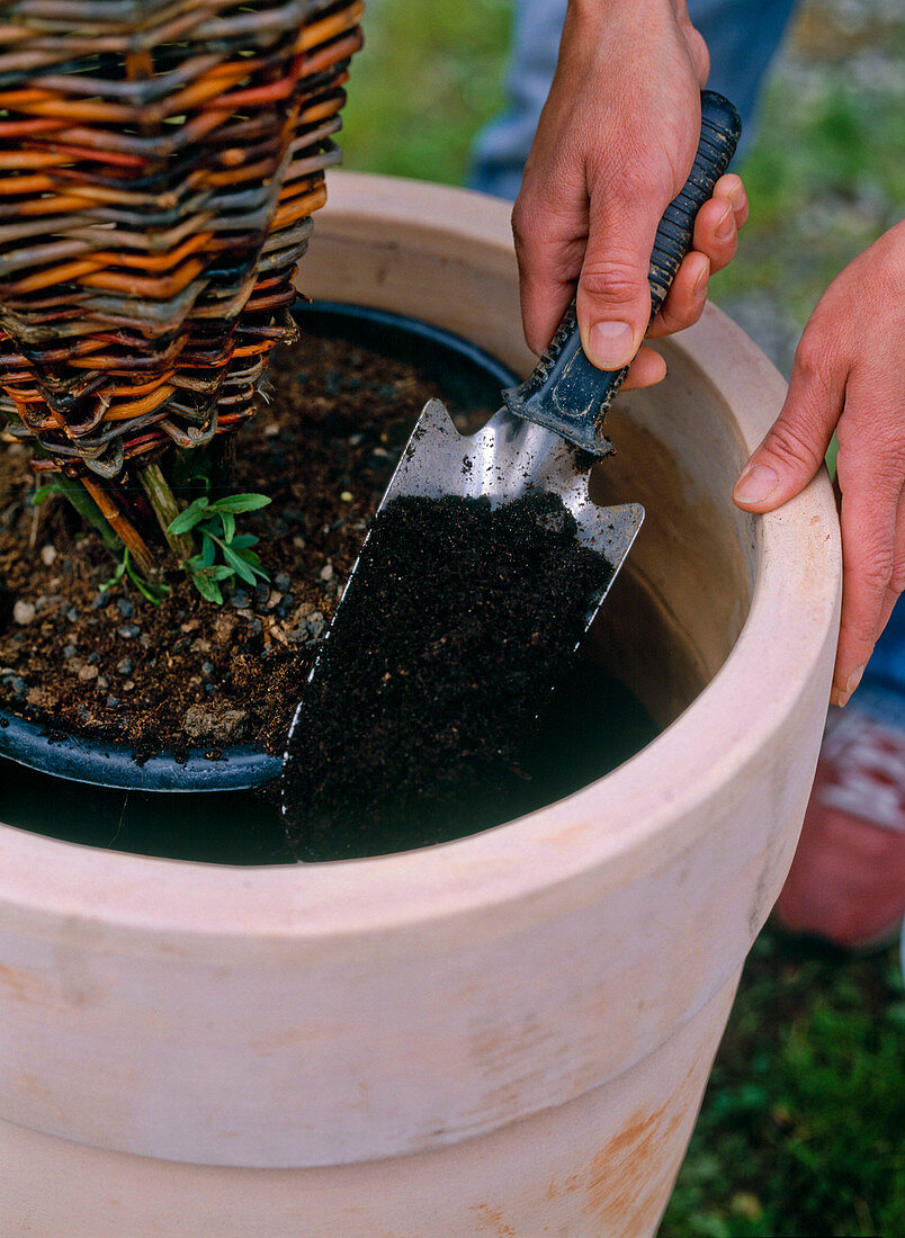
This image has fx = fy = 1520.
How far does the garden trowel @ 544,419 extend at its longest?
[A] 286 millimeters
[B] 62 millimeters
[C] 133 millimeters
[A]
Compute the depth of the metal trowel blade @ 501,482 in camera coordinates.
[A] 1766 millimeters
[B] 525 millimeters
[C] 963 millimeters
[B]
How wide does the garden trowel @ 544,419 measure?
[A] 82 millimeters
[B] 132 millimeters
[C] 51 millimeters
[A]
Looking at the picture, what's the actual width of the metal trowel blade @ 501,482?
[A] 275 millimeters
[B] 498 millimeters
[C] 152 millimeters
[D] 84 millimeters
[D]
